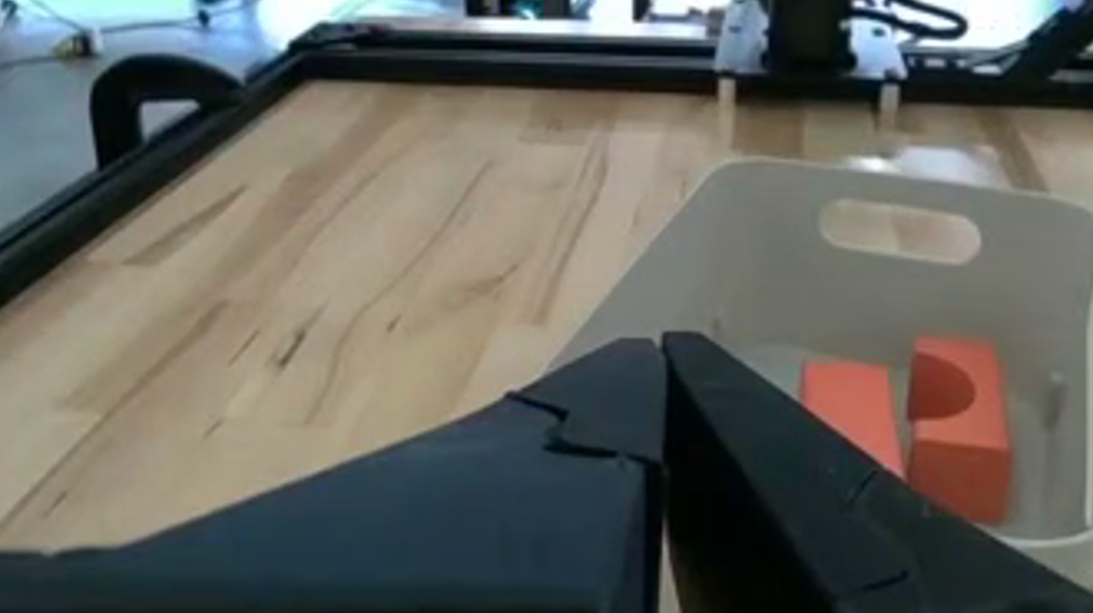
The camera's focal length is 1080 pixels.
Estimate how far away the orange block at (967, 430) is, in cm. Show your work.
Real size ≈ 3.0 cm
Endpoints: (913, 433), (1005, 428)
Size in the image = √((1005 − 913)² + (433 − 428)²) = 92 px
Depth = focal length × real size / size in the image = 1080 × 3.0 / 92 = 35.2 cm
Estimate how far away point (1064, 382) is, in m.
0.372
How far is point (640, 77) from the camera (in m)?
0.756
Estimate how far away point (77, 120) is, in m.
3.229
